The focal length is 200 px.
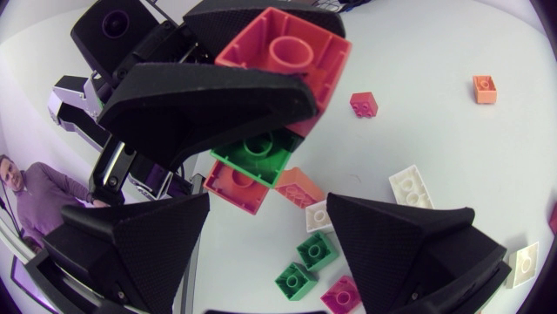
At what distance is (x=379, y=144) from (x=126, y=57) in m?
0.267

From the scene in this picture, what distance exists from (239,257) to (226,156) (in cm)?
24.2

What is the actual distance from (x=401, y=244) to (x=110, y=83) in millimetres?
166

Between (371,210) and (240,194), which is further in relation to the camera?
(240,194)

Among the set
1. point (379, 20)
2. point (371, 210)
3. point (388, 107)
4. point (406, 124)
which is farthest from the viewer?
point (379, 20)

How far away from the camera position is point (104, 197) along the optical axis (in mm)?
72

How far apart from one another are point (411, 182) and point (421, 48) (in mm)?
278

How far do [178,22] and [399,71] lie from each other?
2.807 meters

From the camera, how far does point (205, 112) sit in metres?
0.070

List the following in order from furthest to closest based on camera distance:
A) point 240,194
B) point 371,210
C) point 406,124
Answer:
1. point 406,124
2. point 240,194
3. point 371,210

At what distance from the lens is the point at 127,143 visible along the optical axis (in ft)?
0.229

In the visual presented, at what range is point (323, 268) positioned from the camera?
0.177 meters

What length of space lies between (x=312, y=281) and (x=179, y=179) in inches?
13.96

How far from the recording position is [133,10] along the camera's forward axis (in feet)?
0.253

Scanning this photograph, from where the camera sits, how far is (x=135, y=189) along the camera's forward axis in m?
1.102

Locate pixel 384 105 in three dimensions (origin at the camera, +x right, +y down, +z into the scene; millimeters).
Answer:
(165, -60, 252)

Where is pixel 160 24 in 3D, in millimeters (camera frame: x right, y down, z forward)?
(-69, -76, 92)

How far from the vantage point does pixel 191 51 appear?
0.099 metres

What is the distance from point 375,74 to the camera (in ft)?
0.993

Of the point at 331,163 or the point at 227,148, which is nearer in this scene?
the point at 227,148

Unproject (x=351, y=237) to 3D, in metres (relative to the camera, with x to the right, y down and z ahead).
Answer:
(0.038, 0.043, 0.082)

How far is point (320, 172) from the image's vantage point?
26.5 cm

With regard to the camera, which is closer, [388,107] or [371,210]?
[371,210]
